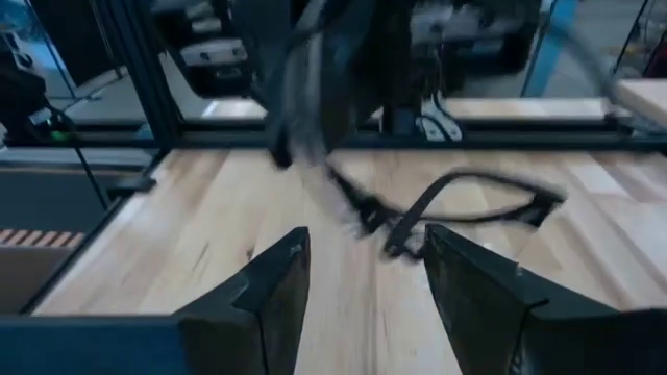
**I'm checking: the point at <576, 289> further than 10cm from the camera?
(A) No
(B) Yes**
(B)

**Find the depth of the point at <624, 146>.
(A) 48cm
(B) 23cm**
(A)

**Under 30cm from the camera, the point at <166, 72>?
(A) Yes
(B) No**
(B)

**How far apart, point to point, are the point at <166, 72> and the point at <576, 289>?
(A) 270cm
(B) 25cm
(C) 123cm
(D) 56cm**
(D)

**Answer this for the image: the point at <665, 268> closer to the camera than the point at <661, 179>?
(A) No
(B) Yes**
(B)

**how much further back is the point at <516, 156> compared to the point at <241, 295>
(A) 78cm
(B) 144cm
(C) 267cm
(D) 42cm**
(D)

